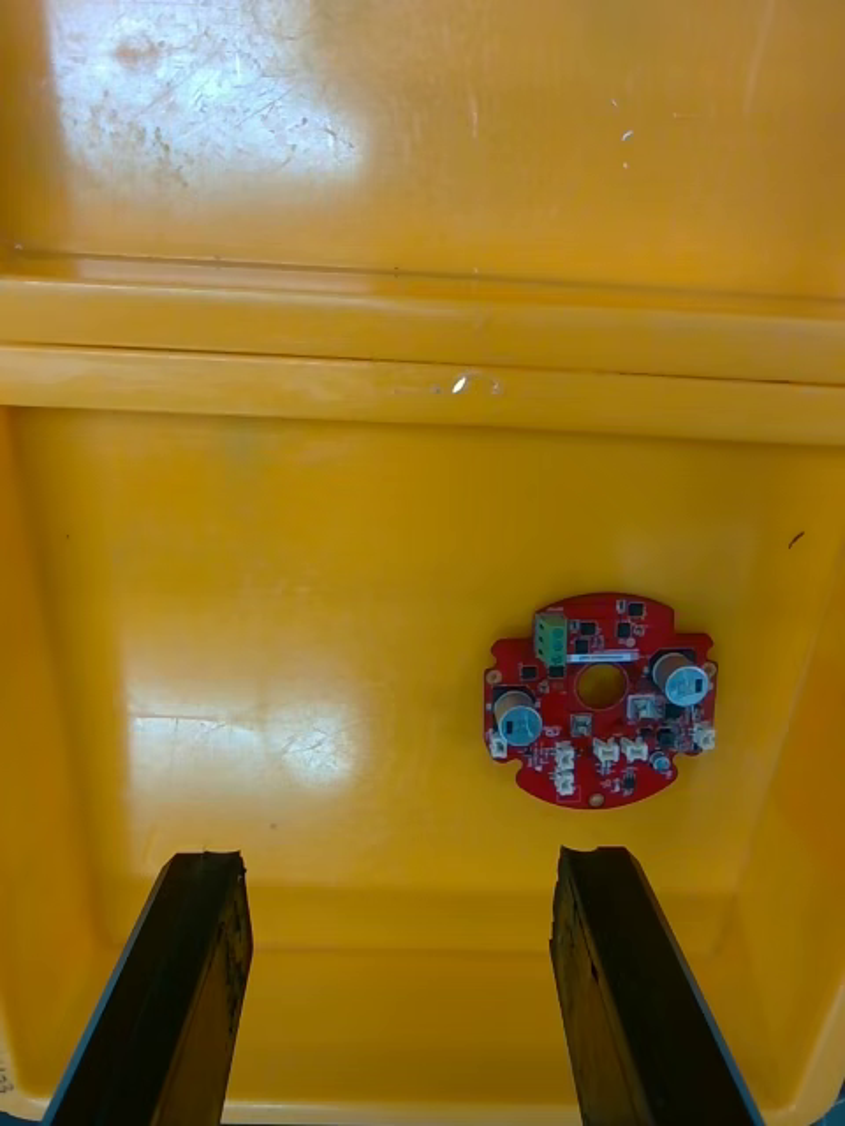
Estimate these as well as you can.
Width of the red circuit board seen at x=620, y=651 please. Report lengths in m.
0.090 m
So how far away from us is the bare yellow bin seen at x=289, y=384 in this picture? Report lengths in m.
0.170 m
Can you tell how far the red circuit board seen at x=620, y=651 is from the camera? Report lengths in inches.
10.3 in
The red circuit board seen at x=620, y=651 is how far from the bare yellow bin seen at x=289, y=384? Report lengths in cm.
16.4 cm
